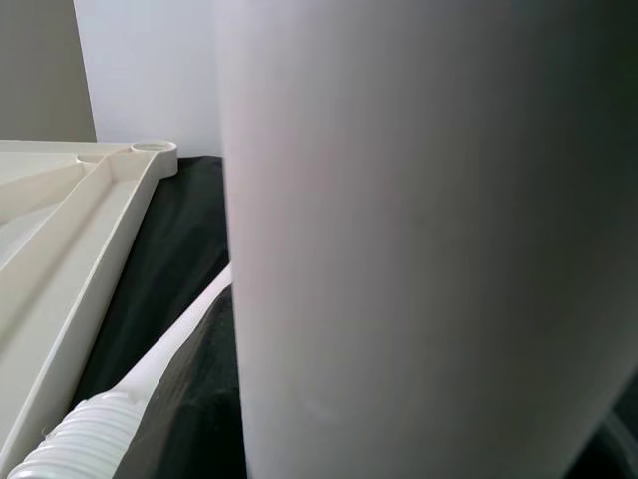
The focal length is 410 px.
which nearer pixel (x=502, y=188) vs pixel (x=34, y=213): pixel (x=502, y=188)
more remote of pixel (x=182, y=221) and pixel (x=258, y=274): pixel (x=182, y=221)
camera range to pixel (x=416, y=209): 51 millimetres
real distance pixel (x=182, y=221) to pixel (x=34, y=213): 127 millimetres
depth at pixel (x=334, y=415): 63 millimetres
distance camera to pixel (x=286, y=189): 55 millimetres
